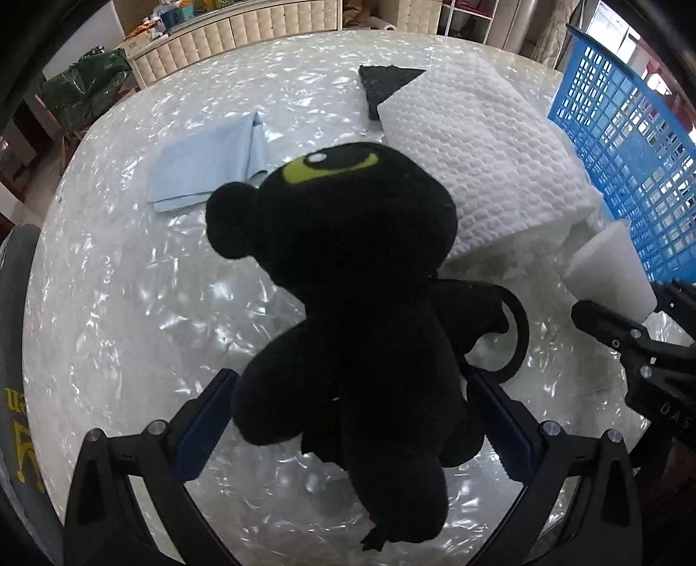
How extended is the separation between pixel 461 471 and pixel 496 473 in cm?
2.2

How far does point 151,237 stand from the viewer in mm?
134

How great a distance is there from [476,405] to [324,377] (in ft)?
0.211

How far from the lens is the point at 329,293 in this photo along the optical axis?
7.9cm

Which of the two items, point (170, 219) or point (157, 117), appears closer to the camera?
point (170, 219)

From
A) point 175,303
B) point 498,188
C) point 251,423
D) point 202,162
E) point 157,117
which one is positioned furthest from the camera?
point 157,117

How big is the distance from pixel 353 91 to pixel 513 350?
9.00 inches

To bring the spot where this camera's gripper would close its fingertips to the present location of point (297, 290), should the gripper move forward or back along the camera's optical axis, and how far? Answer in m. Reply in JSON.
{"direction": "back", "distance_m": 0.050}

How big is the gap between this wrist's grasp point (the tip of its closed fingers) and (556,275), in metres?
0.136

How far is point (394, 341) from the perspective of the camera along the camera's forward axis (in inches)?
2.87

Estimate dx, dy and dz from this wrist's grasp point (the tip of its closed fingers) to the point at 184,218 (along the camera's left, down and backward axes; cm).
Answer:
(10.4, -8.0, -0.8)

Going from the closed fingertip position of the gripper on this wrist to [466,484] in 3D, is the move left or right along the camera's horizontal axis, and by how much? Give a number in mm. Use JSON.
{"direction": "right", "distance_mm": 56}

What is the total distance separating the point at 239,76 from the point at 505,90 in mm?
265

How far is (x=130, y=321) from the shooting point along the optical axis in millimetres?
117

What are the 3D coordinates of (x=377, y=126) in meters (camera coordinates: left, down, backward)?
(-0.019, -0.119, -0.165)

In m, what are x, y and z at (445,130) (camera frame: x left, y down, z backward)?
(-0.047, -0.080, -0.109)

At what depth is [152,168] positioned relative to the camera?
0.155m

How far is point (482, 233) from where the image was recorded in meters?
0.093

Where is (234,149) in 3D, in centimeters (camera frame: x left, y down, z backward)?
(8.2, -9.9, -15.6)

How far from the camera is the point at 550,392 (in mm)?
108

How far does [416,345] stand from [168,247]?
0.483 feet

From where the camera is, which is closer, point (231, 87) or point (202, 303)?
point (202, 303)

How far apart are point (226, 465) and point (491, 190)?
0.170 meters

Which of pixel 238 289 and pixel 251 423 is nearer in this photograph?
pixel 251 423

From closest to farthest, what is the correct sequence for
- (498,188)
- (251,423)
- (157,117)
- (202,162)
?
(251,423) → (498,188) → (202,162) → (157,117)

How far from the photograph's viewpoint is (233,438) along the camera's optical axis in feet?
0.332

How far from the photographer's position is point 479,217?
9.4 cm
